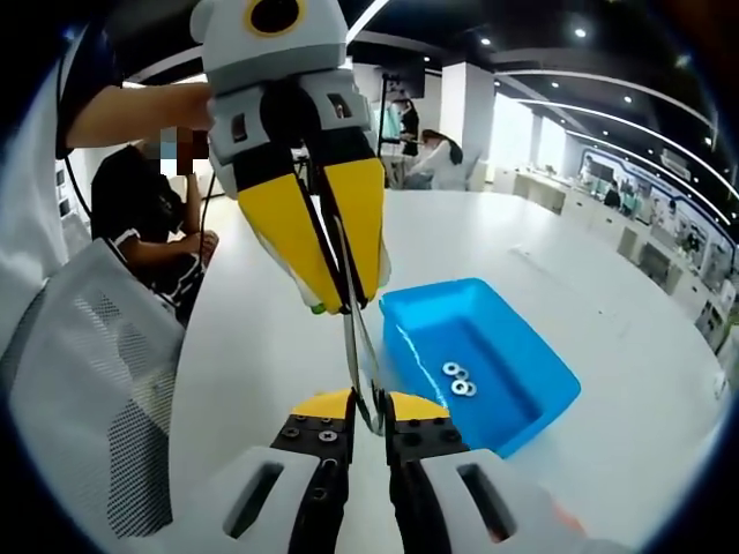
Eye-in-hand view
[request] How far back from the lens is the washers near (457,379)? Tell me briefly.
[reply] The depth is 19.8 centimeters.
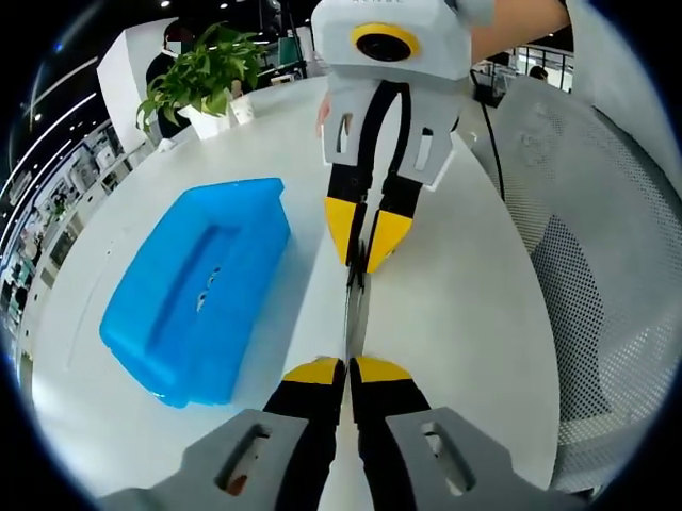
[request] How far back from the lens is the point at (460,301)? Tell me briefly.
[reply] The depth is 13.9 centimeters.
